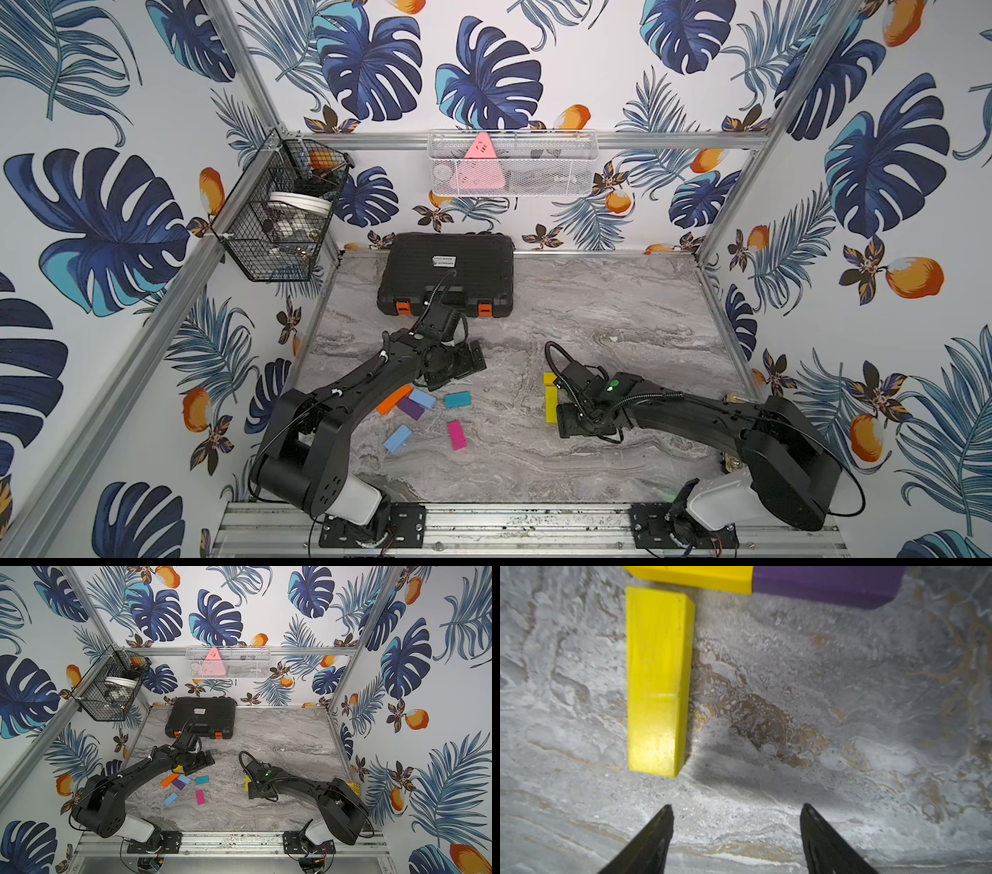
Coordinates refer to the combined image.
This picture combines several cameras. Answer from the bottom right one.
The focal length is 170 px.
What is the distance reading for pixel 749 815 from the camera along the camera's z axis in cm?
12.1

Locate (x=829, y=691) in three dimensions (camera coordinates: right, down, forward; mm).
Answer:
(52, -13, 98)

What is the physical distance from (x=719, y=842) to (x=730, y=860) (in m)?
0.017

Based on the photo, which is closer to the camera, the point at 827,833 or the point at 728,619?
the point at 827,833

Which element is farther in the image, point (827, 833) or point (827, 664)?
point (827, 664)

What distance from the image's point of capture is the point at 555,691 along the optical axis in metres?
0.109

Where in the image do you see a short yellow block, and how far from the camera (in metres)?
[692,576], 0.079 metres

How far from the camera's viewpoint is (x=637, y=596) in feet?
0.262

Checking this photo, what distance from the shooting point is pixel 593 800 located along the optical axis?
12.6 centimetres

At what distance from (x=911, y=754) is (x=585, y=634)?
0.203 meters

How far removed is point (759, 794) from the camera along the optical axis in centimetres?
11.6

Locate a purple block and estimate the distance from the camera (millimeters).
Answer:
(825, 584), 74 millimeters

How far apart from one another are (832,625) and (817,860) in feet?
0.357

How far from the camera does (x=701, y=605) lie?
0.093 metres

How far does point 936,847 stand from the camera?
11.5cm

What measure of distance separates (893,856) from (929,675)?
0.372ft

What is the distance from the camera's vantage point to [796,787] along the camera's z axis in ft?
0.369

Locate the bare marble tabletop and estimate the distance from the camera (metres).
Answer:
[846,700], 0.098 metres

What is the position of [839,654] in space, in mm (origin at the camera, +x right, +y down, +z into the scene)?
(55, -31, 93)

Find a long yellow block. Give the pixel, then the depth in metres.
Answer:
(656, 680), 0.088 metres

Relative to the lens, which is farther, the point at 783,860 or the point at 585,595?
the point at 783,860
